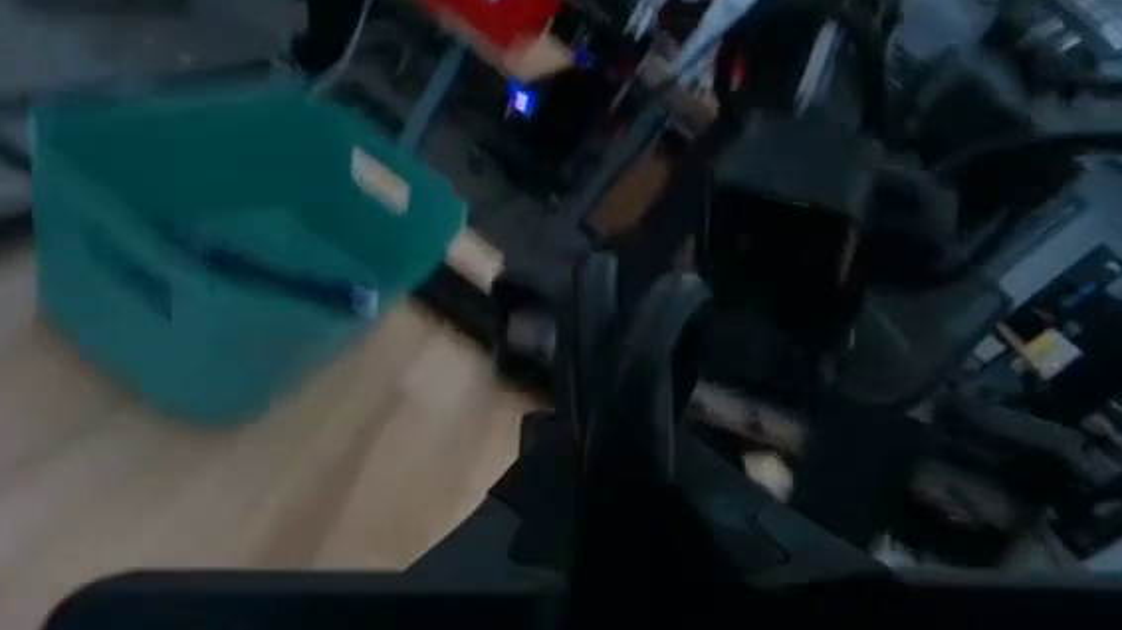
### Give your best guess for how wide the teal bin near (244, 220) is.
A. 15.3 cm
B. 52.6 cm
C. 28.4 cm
C

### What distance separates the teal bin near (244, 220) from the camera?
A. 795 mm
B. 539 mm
B

